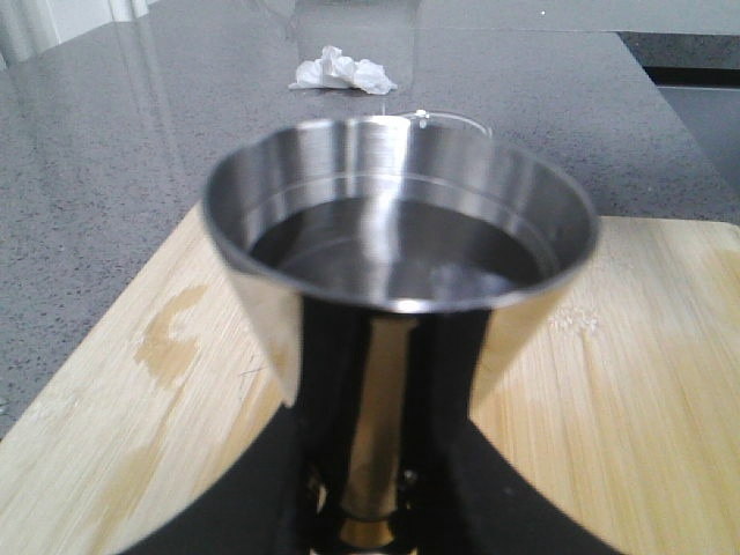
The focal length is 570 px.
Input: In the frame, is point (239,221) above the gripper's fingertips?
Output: Yes.
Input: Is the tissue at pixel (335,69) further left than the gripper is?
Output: Yes
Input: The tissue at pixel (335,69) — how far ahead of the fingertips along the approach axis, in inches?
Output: Estimated 16.4 in.
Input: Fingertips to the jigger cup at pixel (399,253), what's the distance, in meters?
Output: 0.041 m away.
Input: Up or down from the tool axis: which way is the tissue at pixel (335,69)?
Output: Move up.
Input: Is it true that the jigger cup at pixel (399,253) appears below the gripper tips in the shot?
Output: No.
